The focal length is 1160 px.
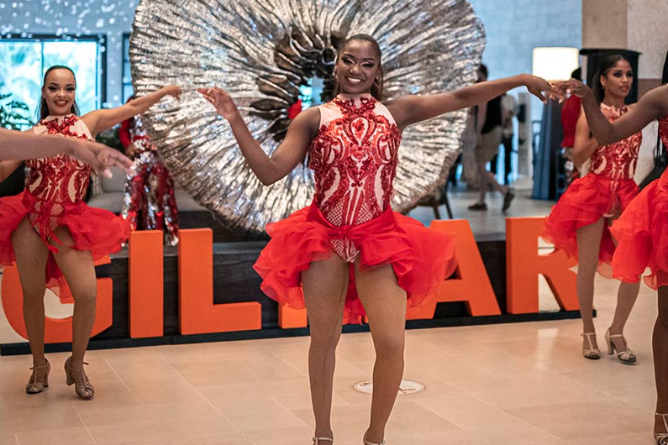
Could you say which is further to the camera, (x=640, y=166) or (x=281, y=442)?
(x=640, y=166)

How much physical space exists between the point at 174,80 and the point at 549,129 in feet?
31.4

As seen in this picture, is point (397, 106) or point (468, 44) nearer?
point (397, 106)

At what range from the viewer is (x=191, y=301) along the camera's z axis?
6.46 m

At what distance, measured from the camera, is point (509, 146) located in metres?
18.3

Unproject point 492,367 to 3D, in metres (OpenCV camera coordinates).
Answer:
(0.80, 0.73, 5.87)

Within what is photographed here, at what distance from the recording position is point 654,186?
4.40m

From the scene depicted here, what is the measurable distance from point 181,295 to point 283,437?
199 centimetres

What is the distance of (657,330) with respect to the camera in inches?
179

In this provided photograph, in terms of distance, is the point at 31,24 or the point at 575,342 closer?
the point at 575,342

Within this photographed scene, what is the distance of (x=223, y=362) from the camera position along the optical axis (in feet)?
19.6

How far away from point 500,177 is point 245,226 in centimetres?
1467

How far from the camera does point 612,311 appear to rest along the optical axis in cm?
751

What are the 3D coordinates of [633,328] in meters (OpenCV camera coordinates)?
(1.78, 0.63, 6.92)

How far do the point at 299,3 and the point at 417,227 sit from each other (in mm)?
3021

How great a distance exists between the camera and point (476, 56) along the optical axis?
7353 mm

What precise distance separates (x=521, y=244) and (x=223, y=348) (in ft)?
6.52

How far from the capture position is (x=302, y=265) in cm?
401

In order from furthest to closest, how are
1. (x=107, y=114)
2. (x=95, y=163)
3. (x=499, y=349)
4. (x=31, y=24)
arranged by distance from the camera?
(x=31, y=24) → (x=499, y=349) → (x=107, y=114) → (x=95, y=163)

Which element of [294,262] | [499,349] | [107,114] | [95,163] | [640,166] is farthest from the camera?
[640,166]

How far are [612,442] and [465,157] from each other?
1132 cm

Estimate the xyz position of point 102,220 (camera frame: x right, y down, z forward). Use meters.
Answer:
(-1.05, -0.01, 5.21)

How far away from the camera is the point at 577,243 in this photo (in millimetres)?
6226
